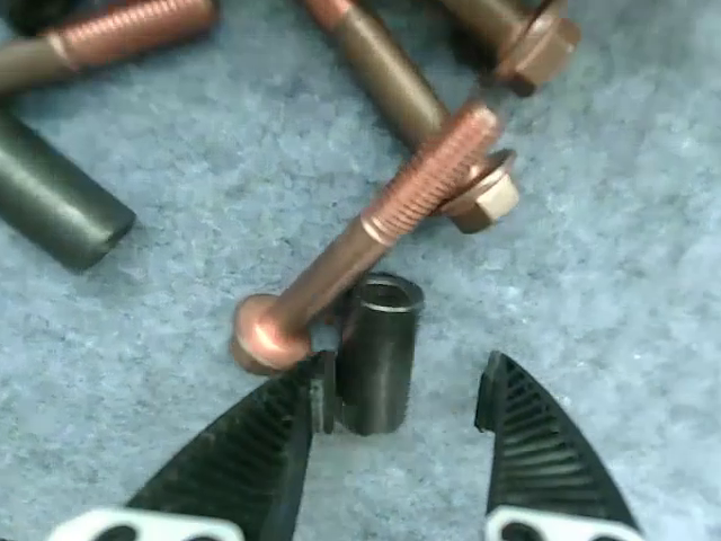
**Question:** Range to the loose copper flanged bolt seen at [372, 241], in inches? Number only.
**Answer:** 4

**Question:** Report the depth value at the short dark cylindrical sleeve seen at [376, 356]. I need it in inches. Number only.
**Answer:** 4

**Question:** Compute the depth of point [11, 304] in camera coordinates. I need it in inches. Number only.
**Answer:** 5

